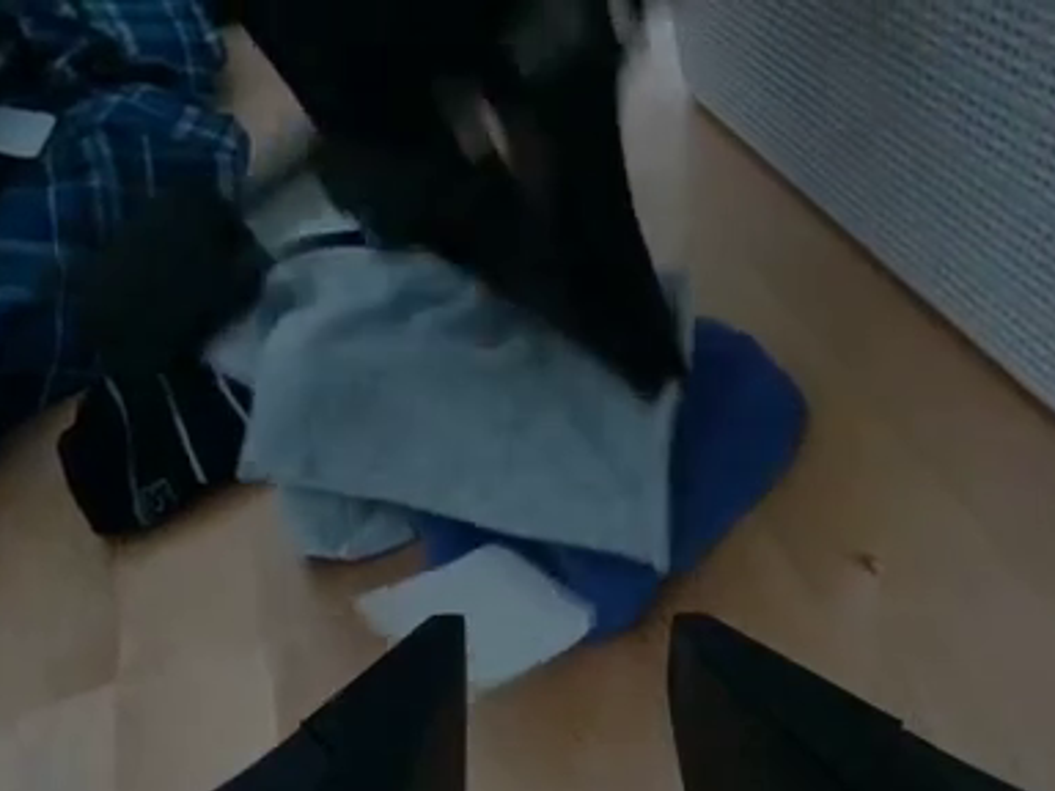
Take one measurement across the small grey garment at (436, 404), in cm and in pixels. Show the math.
Physical span ≈ 10.4 cm
Edge pixels: (258, 399), (675, 413)
Apparent span = √((675 − 258)² + (413 − 399)²) = 417 px
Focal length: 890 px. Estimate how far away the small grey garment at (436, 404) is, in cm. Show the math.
Distance from the camera = focal length × physical span ÷ apparent span = 890 × 10.4 ÷ 417 = 22.2 cm
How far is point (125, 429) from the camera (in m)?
0.279
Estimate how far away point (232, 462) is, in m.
0.266
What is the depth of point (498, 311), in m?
0.221
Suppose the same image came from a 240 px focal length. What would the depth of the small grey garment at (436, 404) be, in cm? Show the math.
Distance from the camera = focal length × physical span ÷ apparent span = 240 × 10.4 ÷ 417 = 6.0 cm
